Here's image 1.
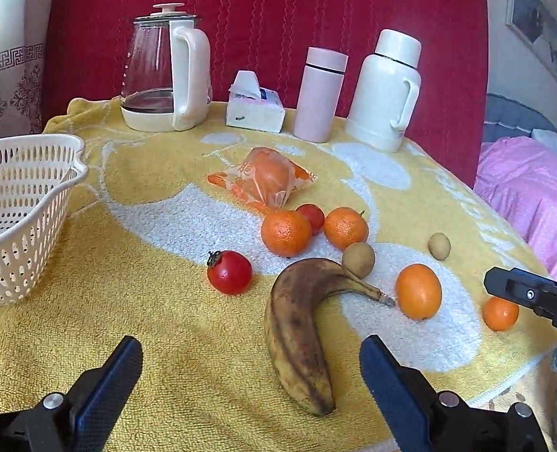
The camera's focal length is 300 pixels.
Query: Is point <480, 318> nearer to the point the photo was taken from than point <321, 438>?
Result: no
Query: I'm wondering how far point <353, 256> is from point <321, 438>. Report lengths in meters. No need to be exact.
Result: Around 0.14 metres, point to point.
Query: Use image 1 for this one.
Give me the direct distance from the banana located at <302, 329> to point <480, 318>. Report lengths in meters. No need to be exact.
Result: 0.19 metres
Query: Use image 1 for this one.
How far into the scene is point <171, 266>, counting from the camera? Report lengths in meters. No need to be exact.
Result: Close to 0.20 metres.
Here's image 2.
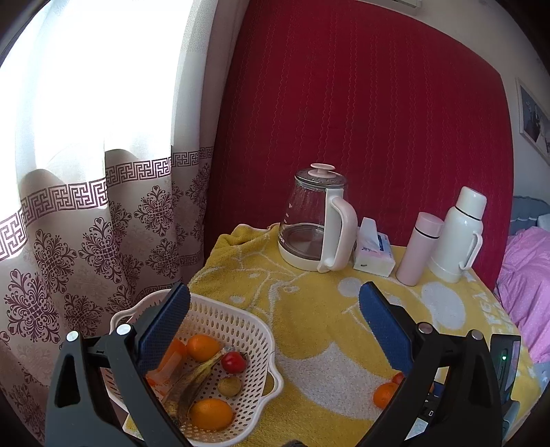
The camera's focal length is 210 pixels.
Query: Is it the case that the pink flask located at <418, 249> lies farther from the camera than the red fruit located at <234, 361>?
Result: yes
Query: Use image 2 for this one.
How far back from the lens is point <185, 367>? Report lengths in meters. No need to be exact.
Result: Somewhere near 0.19 metres.
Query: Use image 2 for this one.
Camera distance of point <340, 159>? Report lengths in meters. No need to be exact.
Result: 0.81 metres from the camera.
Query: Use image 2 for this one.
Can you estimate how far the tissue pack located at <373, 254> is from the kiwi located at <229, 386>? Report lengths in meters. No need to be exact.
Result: My estimate is 0.37 metres.
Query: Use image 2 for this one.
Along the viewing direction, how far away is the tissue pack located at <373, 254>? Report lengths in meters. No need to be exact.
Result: Its depth is about 0.42 metres.
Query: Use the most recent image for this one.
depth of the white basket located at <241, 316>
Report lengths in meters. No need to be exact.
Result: 0.23 metres from the camera.
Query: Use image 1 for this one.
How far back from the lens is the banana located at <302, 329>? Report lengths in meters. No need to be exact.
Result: Its depth is about 0.15 metres.
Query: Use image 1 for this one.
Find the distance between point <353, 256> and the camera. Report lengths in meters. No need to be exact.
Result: Point <353, 256> sits about 0.22 metres away.
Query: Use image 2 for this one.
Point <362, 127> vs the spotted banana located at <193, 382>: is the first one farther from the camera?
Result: yes
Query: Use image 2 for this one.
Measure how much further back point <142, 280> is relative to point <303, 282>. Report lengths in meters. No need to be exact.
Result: Roughly 0.17 metres farther from the camera.
